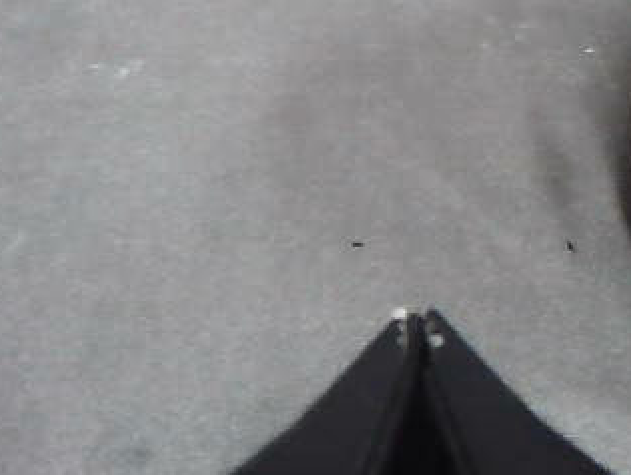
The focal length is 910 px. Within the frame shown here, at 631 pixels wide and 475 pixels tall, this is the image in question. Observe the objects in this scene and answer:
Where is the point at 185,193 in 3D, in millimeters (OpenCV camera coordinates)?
(-46, -16, 332)

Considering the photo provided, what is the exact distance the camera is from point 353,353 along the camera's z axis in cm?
27.1

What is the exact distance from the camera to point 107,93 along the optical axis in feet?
1.265

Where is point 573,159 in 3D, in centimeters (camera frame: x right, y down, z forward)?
(9.7, -2.9, 33.4)

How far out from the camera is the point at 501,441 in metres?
0.092

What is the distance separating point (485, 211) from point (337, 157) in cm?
6.3

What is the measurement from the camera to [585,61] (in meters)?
0.386

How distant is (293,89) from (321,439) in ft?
0.979

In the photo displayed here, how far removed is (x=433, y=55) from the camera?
1.303 ft

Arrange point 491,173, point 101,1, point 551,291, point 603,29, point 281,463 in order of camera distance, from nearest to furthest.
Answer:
point 281,463
point 551,291
point 491,173
point 603,29
point 101,1

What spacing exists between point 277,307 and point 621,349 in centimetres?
10.5

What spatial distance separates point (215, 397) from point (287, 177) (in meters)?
0.100

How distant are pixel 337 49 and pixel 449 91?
2.37 inches

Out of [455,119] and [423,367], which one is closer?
[423,367]

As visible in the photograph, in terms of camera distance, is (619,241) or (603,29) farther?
(603,29)

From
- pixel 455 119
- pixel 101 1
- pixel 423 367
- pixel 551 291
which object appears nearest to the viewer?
pixel 423 367

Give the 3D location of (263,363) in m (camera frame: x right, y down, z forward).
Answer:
(-0.015, 0.036, 0.271)

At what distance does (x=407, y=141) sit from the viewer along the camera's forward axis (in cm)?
35.0

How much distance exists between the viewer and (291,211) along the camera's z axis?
12.64 inches

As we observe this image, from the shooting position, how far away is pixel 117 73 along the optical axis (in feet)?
1.305

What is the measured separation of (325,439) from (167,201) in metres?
0.244

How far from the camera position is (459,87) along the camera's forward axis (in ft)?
1.234

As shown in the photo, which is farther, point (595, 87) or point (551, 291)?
point (595, 87)
